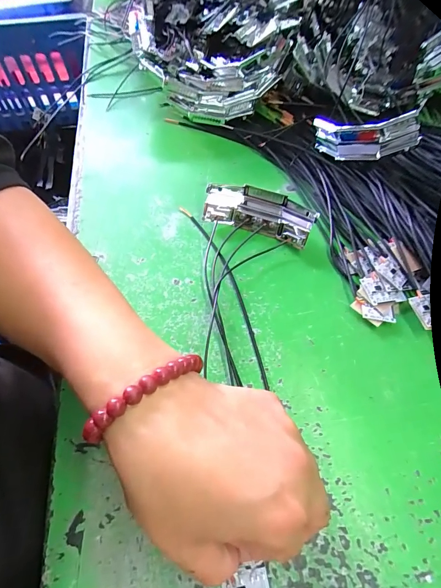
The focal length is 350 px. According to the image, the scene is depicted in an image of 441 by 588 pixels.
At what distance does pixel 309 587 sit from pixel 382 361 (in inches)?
5.70

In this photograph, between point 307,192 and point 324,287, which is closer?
point 324,287

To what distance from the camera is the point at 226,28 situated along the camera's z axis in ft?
1.30

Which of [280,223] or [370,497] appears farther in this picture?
[280,223]

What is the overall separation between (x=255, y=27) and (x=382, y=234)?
26.8 cm

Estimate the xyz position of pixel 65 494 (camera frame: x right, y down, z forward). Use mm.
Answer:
(-93, 121, 209)

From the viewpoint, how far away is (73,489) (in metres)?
0.21

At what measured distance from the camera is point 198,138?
40.8cm

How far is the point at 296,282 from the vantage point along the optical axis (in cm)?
29.0

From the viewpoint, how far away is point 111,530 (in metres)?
0.20

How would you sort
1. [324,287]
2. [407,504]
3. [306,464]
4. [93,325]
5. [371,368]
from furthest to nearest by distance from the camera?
[324,287]
[371,368]
[407,504]
[93,325]
[306,464]

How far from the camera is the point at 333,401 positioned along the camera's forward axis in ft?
0.78

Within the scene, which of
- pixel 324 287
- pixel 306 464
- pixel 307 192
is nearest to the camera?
pixel 306 464

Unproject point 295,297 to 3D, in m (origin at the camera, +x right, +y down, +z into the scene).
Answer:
(0.061, 0.002, 0.283)

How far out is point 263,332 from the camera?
0.26 metres

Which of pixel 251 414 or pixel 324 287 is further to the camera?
pixel 324 287

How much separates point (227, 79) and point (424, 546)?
1.408ft

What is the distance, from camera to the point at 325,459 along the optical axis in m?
0.22

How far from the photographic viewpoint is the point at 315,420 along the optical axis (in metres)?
0.23

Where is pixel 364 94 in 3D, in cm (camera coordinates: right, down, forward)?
(15.4, -21.4, 37.2)

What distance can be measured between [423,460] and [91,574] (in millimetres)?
205

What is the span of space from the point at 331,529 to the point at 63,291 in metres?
0.20

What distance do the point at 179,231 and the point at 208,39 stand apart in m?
0.26
